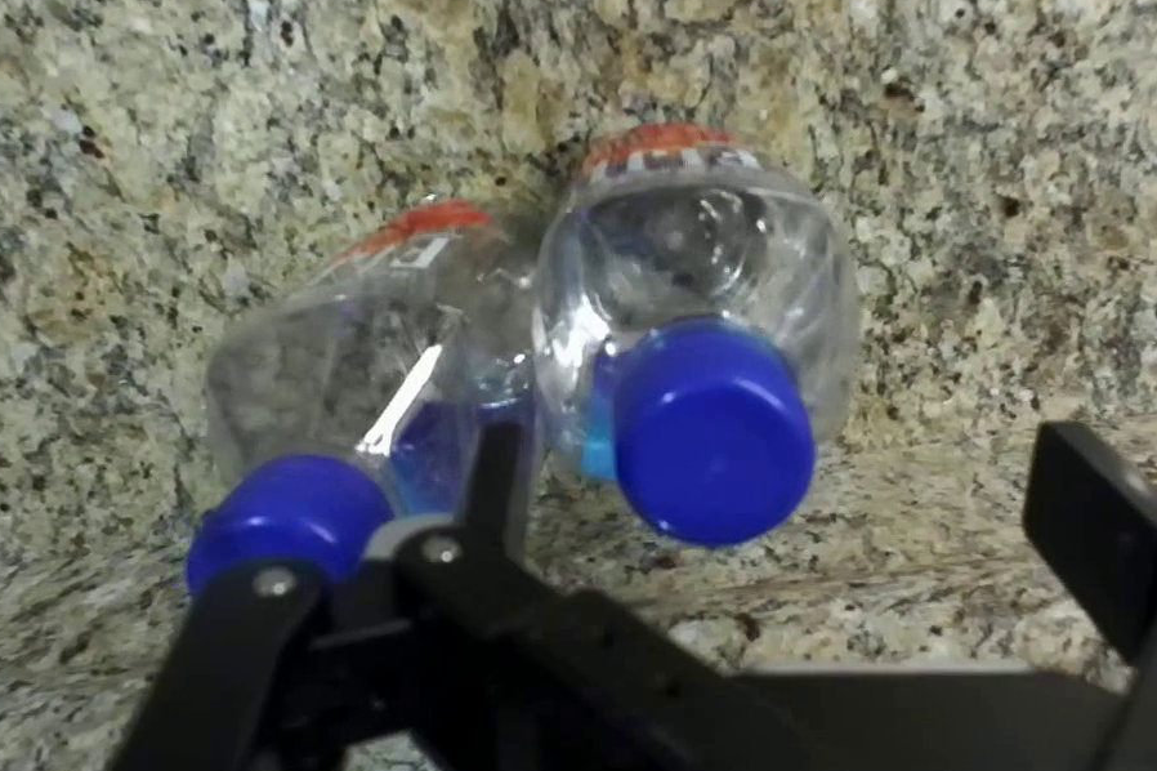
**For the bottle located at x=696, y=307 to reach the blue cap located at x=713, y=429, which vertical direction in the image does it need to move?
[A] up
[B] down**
[B]

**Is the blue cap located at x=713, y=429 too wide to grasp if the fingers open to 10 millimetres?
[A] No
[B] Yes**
[B]

